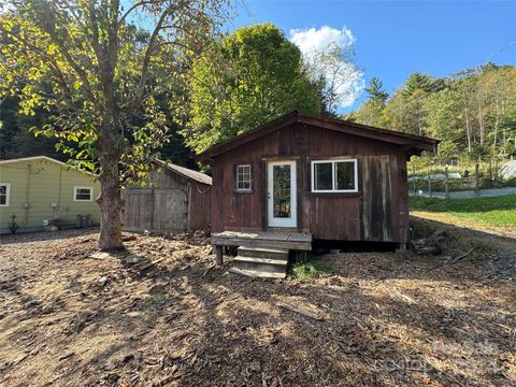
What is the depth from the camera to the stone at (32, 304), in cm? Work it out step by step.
Edges: (24, 305), (42, 301)
Real span across the line of sight: about 31.5 cm
Span in the image = sqrt((42 - 24)^2 + (305 - 301)^2) = 18 px
Focal length: about 270 px
Distance from the camera = focal length * real span / span in the image = 270 * 31.5 / 18 = 472.5 cm
